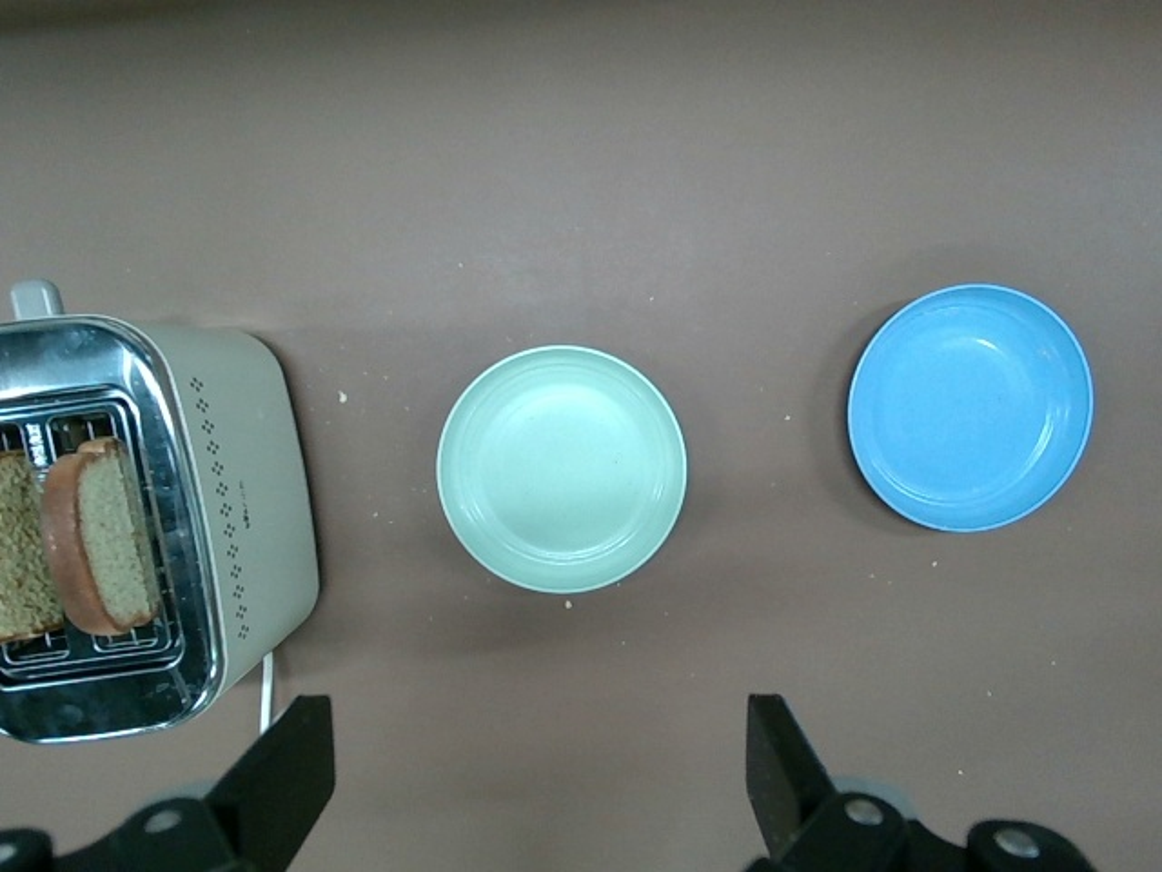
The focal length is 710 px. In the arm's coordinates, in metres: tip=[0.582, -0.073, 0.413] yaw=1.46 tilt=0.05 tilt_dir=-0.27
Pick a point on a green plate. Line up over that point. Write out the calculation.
Green plate: at (563, 453)
Spot straight below the gripper: (578, 452)
Error right in the picture ≈ -0.012 m
Error up in the picture ≈ 0.000 m
Picture right, in the arm's axes = (cos(yaw), sin(yaw)) = (cos(1.46), sin(1.46)) = (0.111, 0.994)
Picture up, in the arm's axes = (-sin(yaw), cos(yaw)) = (-0.994, 0.111)
Move = error right × picture right + error up × picture up = -0.012 × (0.111, 0.994) + 0.000 × (-0.994, 0.111) = (-0.001, -0.012) m
Goal = tip + move = (0.582, -0.073) + (-0.001, -0.012) = (0.581, -0.085) m
Length of the move = √((-0.001)² + (-0.012)²) = 0.012 m
Lined up before moving (within 0.02 m)? 0.012 < 0.02, so yes
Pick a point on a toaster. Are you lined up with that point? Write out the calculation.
Toaster: at (195, 398)
Spot straight below the gripper: (578, 452)
Error right in the picture ≈ -0.230 m
Error up in the picture ≈ 0.058 m
Picture right, in the arm's axes = (cos(yaw), sin(yaw)) = (cos(1.46), sin(1.46)) = (0.111, 0.994)
Picture up, in the arm's axes = (-sin(yaw), cos(yaw)) = (-0.994, 0.111)
Move = error right × picture right + error up × picture up = -0.230 × (0.111, 0.994) + 0.058 × (-0.994, 0.111) = (-0.083, -0.222) m
Goal = tip + move = (0.582, -0.073) + (-0.083, -0.222) = (0.499, -0.295) m
Length of the move = √((-0.083)² + (-0.222)²) = 0.237 m
Lined up (within 0.02 m)? 0.237 ≥ 0.02, so no
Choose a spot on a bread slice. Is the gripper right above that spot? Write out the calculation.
Bread slice: at (98, 554)
Spot straight below the gripper: (578, 452)
Error right in the picture ≈ -0.251 m
Error up in the picture ≈ -0.021 m
Picture right, in the arm's axes = (cos(yaw), sin(yaw)) = (cos(1.46), sin(1.46)) = (0.111, 0.994)
Picture up, in the arm's axes = (-sin(yaw), cos(yaw)) = (-0.994, 0.111)
Move = error right × picture right + error up × picture up = -0.251 × (0.111, 0.994) + (-0.021) × (-0.994, 0.111) = (-0.007, -0.252) m
Goal = tip + move = (0.582, -0.073) + (-0.007, -0.252) = (0.575, -0.325) m
Length of the move = √((-0.007)² + (-0.252)²) = 0.252 m
Lined up (within 0.02 m)? 0.252 ≥ 0.02, so no
